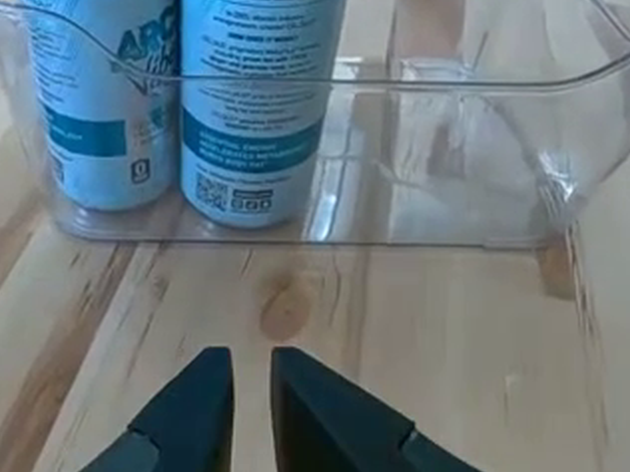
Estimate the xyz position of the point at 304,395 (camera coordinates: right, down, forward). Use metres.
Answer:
(-0.002, 0.021, 0.085)

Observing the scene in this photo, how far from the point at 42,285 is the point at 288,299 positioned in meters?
0.10

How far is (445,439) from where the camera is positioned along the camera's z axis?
8.71 inches

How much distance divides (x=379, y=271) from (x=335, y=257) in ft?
0.06

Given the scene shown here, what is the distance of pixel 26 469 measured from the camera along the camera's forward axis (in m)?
0.19

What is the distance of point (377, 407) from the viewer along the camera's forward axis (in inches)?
3.25

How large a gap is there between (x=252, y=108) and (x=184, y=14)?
3.8 cm

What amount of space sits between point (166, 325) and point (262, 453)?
60 mm

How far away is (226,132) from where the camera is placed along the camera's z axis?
229 millimetres

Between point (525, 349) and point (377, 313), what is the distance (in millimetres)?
55

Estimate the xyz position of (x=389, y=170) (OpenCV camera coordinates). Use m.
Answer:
(0.027, -0.025, 0.254)

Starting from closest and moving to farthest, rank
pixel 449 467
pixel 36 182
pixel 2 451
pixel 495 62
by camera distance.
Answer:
pixel 449 467 < pixel 2 451 < pixel 36 182 < pixel 495 62

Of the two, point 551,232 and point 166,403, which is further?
point 551,232

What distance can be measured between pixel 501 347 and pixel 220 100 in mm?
137

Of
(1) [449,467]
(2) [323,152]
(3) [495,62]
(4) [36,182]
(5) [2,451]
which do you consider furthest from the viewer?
(3) [495,62]

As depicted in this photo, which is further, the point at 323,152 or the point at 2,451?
the point at 323,152

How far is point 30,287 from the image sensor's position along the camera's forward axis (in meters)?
0.23

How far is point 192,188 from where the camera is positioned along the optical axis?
0.832 ft

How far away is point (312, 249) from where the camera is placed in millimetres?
273

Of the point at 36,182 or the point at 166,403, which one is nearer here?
the point at 166,403

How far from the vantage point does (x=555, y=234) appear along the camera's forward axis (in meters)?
0.29

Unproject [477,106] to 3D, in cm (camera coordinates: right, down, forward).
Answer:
(5.4, -4.4, 23.5)

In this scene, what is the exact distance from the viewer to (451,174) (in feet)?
0.85
